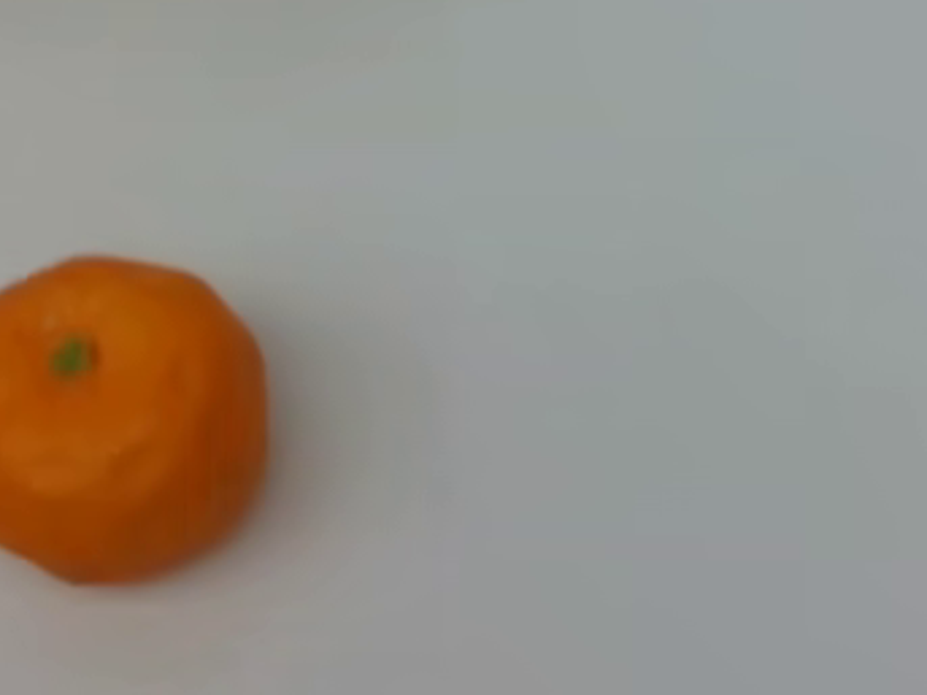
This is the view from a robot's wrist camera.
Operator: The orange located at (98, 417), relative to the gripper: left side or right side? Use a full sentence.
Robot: In the photo, the orange located at (98, 417) is found to the left of the gripper.
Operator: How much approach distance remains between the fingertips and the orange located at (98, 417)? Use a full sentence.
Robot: Projected onto the approach axis, the distance from the fingertips to the orange located at (98, 417) comes to 197 millimeters.
